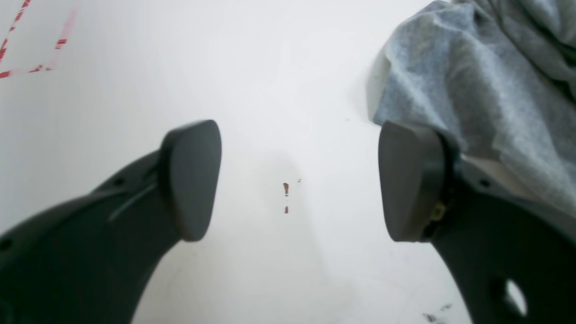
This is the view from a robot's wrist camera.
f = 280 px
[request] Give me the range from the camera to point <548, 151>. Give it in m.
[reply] 0.184m
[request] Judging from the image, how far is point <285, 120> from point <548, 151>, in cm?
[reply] 19.2cm
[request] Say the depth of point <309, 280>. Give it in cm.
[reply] 17.8cm
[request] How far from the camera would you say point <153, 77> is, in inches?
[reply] 10.7in
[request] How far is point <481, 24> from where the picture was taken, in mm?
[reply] 230mm
